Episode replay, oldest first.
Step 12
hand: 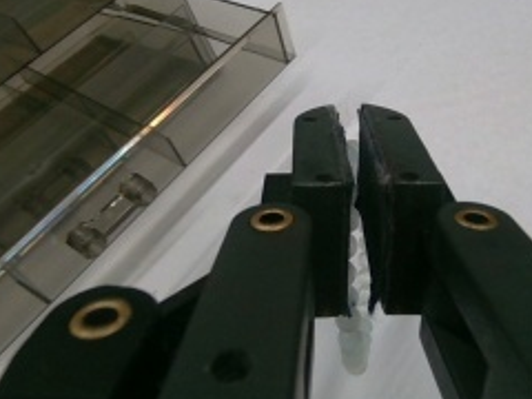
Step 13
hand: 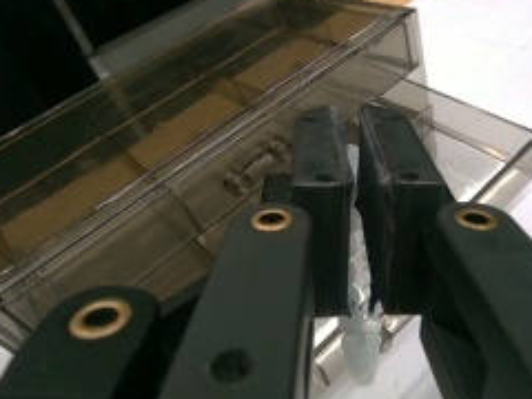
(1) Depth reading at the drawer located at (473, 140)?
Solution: 24.6 cm.
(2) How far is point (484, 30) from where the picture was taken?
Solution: 39.6 cm.
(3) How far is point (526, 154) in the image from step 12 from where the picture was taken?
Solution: 19.2 cm.
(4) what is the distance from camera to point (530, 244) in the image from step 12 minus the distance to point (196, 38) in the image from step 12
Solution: -21.3 cm.
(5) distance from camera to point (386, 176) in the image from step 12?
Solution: 8.5 cm.
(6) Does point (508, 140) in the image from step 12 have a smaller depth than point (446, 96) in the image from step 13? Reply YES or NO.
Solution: YES.
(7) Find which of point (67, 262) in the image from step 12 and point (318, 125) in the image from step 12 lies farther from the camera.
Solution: Point (67, 262) in the image from step 12.
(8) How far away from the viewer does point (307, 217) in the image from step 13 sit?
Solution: 7.9 cm.
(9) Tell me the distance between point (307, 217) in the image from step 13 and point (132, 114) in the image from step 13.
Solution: 24.4 cm.
